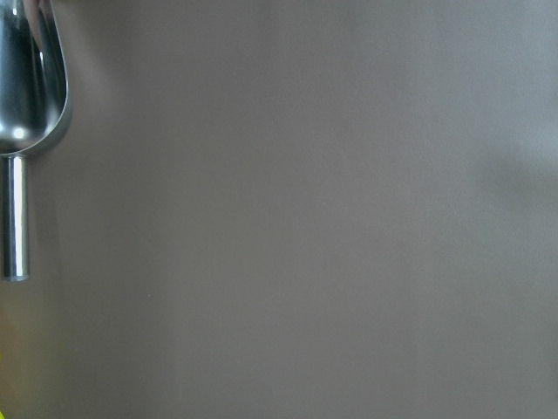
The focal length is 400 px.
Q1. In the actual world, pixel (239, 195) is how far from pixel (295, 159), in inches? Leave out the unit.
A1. 2.3

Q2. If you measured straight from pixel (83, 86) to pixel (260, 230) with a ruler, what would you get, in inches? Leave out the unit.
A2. 7.7

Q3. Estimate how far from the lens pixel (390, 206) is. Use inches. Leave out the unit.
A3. 14.2

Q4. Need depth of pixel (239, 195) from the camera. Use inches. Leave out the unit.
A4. 14.0

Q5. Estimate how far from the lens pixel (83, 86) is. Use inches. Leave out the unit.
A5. 13.5

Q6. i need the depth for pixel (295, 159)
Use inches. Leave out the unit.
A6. 14.0

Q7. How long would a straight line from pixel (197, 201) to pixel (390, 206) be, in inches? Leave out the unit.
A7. 6.7

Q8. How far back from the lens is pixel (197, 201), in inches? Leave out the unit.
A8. 14.0

